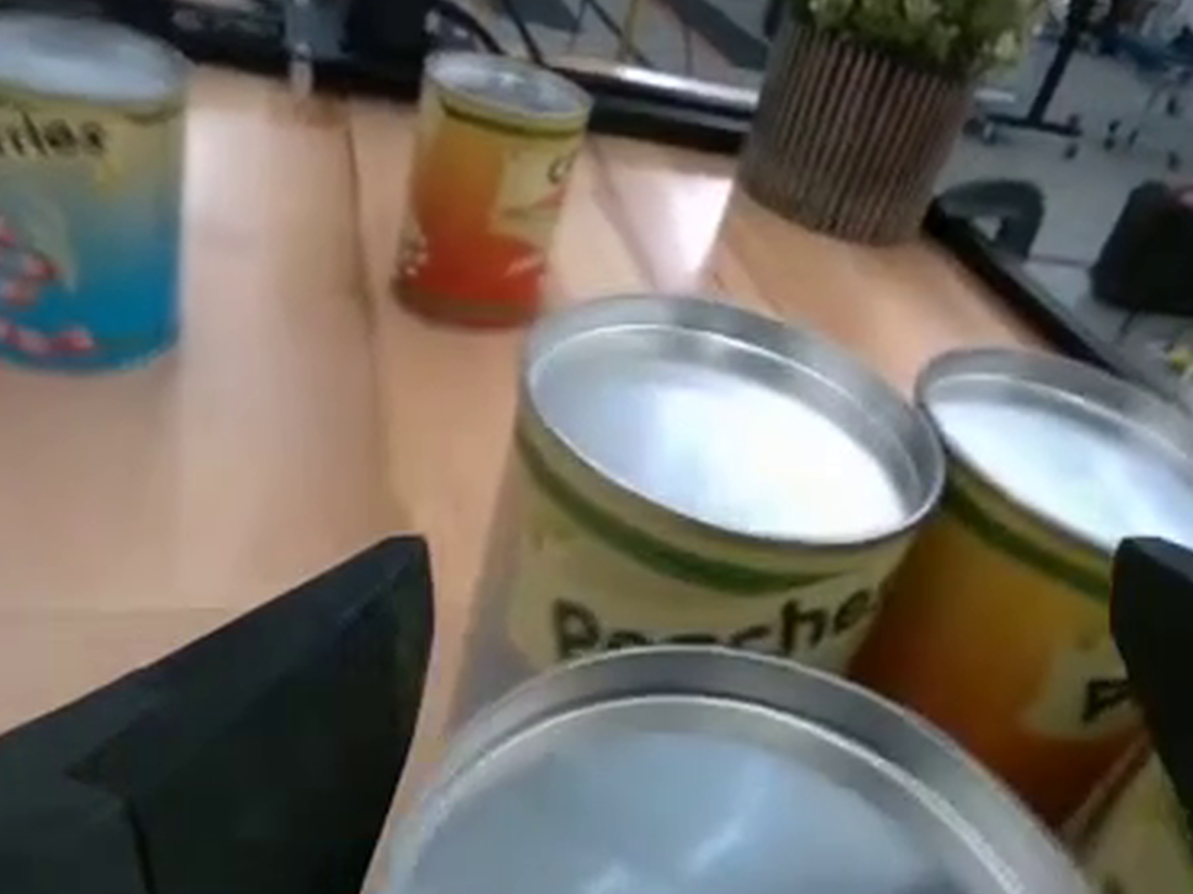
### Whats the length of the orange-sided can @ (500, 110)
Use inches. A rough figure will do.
approximately 4 inches

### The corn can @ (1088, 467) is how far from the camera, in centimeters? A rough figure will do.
approximately 18 centimeters

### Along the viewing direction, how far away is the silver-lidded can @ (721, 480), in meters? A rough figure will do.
approximately 0.15 meters

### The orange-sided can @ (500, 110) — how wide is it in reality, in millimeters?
approximately 60 millimeters

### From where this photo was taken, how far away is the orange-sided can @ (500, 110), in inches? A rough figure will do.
approximately 16 inches

